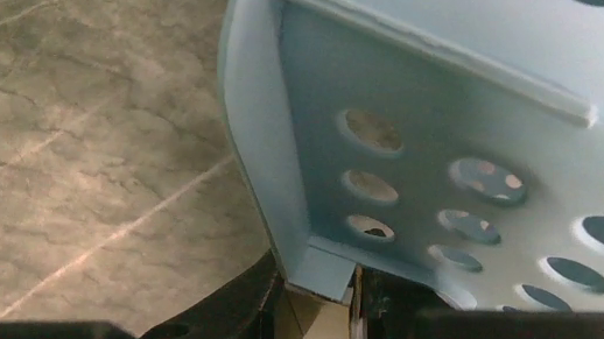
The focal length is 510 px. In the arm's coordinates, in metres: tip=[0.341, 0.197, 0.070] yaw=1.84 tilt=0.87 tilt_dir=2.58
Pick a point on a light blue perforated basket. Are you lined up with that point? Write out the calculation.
Light blue perforated basket: pixel (531, 77)
Going straight down, the gripper lands at: (226, 181)
Error right in the picture ≈ -0.025 m (as if seen from straight overhead; perspective puts the point's pixel right of the landing spot)
Error up in the picture ≈ 0.058 m
Picture right, in the arm's axes = (cos(yaw), sin(yaw)) = (cos(1.84), sin(1.84)) = (-0.266, 0.964)
Picture up, in the arm's axes = (-sin(yaw), cos(yaw)) = (-0.964, -0.266)
Move = error right × picture right + error up × picture up = -0.025 × (-0.266, 0.964) + 0.058 × (-0.964, -0.266) = (-0.049, -0.040) m
Goal = tip + move = (0.341, 0.197) + (-0.049, -0.040) = (0.292, 0.157) m
Length of the move = √((-0.049)² + (-0.040)²) = 0.063 m
Lined up (within 0.02 m)? 0.063 ≥ 0.02, so no
